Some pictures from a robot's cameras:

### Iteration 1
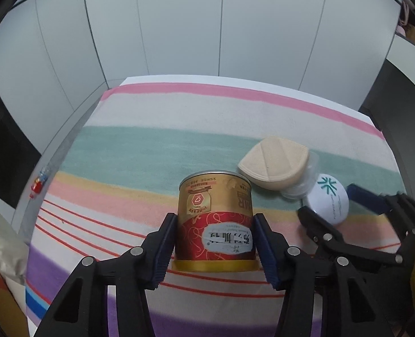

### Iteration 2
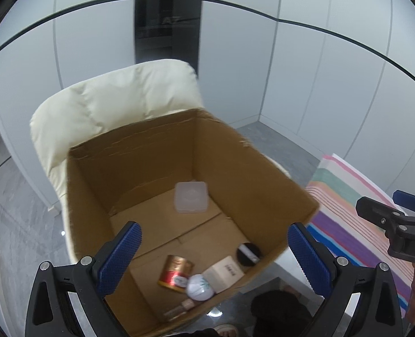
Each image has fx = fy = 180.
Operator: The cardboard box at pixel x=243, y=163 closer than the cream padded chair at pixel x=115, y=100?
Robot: Yep.
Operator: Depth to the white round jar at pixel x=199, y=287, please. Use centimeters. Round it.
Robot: 27
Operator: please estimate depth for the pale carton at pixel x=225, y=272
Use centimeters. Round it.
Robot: 27
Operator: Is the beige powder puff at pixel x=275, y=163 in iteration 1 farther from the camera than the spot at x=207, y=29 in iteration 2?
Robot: Nope.
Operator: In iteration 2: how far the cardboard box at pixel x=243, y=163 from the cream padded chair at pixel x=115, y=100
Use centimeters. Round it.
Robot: 37
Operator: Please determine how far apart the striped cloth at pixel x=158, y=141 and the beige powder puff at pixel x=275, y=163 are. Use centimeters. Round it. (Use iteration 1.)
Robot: 13
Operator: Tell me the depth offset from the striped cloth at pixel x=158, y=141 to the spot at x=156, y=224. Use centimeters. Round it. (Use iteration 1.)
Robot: -5
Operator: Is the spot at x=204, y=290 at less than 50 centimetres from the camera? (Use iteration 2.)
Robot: Yep.
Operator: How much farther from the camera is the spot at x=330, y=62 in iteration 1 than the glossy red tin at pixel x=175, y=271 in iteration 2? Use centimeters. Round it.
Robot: 35
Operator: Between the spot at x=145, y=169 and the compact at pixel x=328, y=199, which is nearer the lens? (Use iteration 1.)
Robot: compact at pixel x=328, y=199
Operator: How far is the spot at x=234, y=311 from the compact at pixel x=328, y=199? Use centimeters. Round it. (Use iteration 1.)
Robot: 13
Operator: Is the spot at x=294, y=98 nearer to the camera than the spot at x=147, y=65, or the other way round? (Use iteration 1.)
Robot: spot at x=294, y=98
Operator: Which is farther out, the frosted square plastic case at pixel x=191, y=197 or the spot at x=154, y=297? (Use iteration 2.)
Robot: frosted square plastic case at pixel x=191, y=197
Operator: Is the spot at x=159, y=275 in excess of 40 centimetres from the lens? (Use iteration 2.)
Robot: Nope.
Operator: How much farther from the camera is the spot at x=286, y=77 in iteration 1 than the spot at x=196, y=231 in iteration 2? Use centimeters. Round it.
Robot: 42
